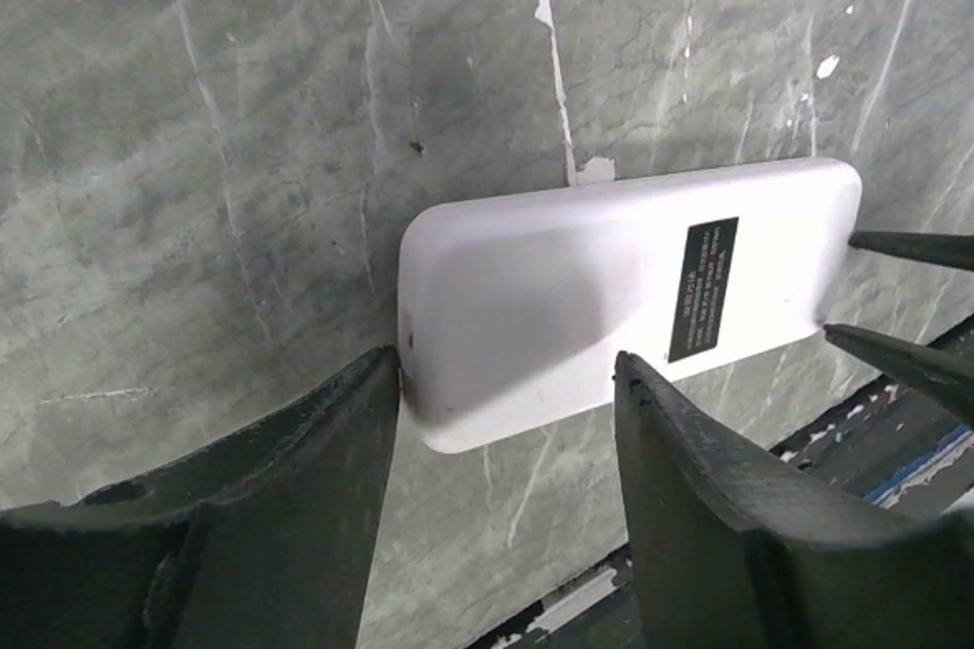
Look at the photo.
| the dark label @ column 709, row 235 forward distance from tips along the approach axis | 0.04 m |
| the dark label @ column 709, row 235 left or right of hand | right |
